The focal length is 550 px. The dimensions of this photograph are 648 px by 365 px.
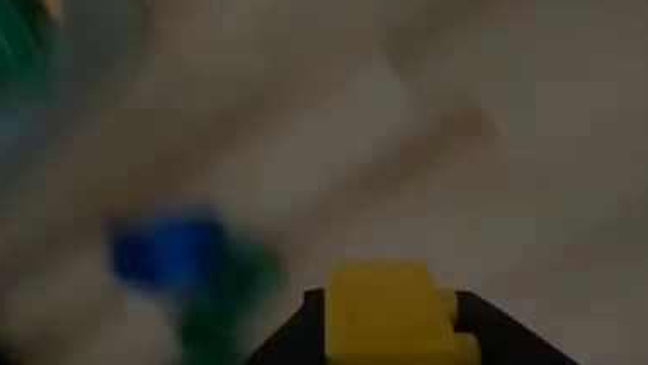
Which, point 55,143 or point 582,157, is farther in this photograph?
point 55,143

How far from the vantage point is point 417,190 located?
0.928 feet

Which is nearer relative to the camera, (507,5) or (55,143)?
(507,5)

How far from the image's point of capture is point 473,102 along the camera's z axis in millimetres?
273

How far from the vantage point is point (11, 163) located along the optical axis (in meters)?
0.317

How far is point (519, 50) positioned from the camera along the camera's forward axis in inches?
10.46

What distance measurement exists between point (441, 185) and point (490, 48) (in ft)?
0.232

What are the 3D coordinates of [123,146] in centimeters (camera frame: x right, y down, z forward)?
(-11.4, -2.0, 32.2)

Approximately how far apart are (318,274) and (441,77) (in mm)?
121

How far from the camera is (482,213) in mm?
276

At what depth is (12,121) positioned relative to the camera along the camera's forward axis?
33.5 cm

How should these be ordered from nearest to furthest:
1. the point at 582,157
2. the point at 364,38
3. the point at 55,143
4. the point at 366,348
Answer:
the point at 366,348, the point at 582,157, the point at 364,38, the point at 55,143

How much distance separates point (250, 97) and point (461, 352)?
0.240 m

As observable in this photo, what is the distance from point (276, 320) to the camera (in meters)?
0.308

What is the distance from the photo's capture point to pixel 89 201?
330 mm

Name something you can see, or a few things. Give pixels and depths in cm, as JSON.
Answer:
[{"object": "yellow brick", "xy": [383, 343], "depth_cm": 7.7}]

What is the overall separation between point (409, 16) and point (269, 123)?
90 millimetres

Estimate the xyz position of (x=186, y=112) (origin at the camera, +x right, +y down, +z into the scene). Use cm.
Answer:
(-7.5, -3.8, 31.1)
